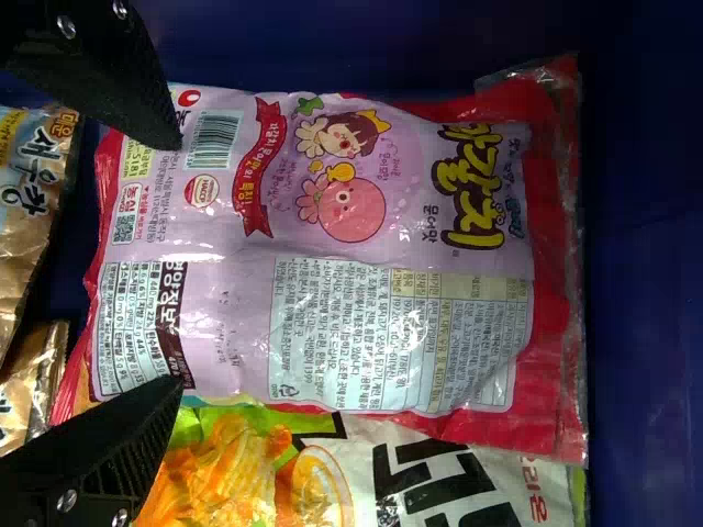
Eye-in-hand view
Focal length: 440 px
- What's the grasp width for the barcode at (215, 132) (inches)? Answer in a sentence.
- The width of the barcode at (215, 132) is 0.7 inches.
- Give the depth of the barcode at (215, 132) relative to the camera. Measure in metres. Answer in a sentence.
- The camera sees the barcode at (215, 132) at a depth of 0.183 metres.
